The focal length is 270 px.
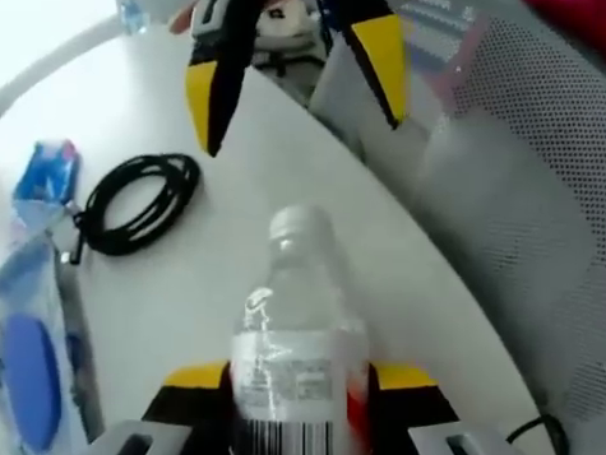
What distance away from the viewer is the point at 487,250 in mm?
160

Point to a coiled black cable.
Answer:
(139, 203)

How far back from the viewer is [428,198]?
0.632ft

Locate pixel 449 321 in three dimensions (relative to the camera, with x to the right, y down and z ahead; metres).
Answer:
(0.088, 0.055, 0.138)

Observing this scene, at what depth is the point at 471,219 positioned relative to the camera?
16.9 cm

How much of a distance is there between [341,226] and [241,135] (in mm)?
133

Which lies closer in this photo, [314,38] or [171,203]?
[171,203]

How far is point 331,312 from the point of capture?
3.63 inches

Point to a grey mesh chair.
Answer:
(567, 205)

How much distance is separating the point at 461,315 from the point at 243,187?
0.573 feet

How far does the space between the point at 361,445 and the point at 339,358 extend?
1.32 inches

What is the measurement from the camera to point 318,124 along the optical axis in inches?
9.79

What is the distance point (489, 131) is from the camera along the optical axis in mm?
148

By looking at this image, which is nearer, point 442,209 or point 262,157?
point 442,209

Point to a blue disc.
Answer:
[31,371]

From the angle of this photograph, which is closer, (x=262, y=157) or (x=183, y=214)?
(x=183, y=214)

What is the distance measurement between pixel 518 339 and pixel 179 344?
22.6 centimetres

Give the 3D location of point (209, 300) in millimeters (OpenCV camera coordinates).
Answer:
(-54, 41, 146)

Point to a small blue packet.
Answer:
[44, 180]

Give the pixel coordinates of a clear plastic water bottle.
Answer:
[292, 371]

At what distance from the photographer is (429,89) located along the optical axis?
0.173 metres

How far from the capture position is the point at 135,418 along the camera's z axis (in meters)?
0.100
